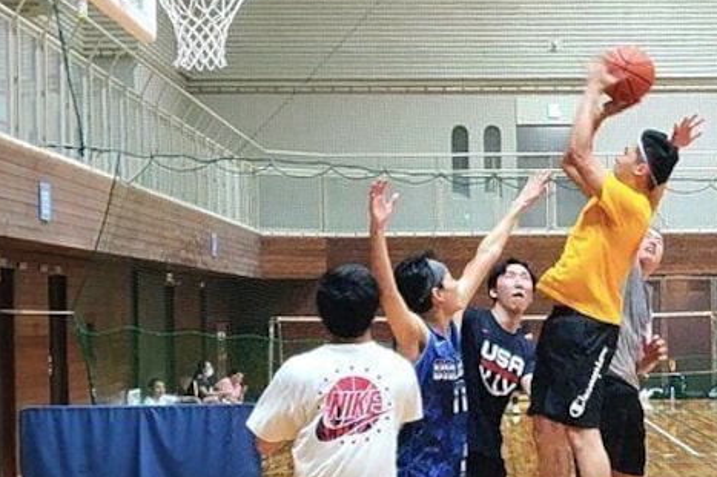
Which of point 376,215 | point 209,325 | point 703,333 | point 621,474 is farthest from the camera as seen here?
point 703,333

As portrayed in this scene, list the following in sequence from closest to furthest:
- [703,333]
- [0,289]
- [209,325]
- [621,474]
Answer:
[621,474] → [0,289] → [209,325] → [703,333]

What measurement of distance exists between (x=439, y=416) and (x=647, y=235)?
125 cm

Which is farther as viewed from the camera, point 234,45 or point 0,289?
point 234,45

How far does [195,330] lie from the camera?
18.4m

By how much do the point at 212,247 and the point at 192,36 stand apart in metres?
4.46

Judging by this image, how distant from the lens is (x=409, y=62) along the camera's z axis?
79.3 feet

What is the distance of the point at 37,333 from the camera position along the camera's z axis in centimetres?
1409

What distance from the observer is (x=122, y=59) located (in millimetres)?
18674

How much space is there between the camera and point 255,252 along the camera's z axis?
68.4 ft

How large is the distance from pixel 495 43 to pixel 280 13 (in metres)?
4.35

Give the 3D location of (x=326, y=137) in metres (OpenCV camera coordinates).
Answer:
(-0.63, -2.03, 24.16)

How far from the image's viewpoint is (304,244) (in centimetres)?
2130

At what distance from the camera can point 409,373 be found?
4.25 metres

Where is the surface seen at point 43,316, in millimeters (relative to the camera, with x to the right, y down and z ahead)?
(-3677, 930, 14256)

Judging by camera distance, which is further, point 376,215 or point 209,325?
point 209,325

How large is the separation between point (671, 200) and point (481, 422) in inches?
673

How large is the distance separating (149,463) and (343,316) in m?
8.15

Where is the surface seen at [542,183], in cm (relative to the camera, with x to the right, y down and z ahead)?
(79, -24, 508)

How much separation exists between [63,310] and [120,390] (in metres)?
2.14

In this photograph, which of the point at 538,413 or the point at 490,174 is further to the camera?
the point at 490,174

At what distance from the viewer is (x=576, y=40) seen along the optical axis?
24119mm

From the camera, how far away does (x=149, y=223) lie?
1479 cm
